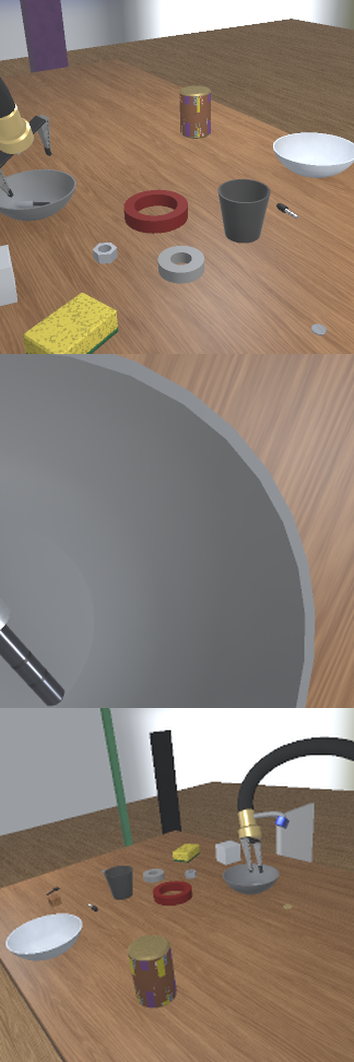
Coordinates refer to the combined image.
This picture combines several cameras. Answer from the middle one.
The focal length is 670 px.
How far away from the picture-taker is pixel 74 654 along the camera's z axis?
19.2 cm

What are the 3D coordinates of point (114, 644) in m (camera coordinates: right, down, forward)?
(-0.018, 0.033, 0.195)

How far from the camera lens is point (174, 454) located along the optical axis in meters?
0.160

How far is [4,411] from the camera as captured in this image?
14.9cm

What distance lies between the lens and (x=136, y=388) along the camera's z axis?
0.139m

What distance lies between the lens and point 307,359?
0.673 ft

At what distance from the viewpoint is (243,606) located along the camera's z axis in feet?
0.593

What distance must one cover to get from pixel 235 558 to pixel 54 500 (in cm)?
5.0

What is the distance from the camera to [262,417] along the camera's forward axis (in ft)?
0.667

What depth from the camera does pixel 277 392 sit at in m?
0.203

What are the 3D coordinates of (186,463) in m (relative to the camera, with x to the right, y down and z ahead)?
(0.002, -0.016, 0.161)

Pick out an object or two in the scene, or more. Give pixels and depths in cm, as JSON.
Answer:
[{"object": "bowl", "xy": [64, 535], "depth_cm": 18.1}]
